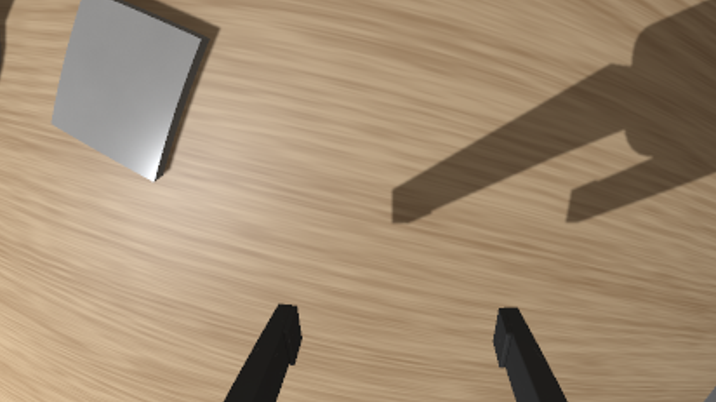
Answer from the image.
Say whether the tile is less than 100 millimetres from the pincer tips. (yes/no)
no
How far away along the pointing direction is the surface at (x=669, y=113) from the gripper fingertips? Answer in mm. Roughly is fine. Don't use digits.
sixty millimetres
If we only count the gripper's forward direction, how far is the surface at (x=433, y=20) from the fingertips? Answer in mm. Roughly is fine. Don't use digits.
fifty-nine millimetres
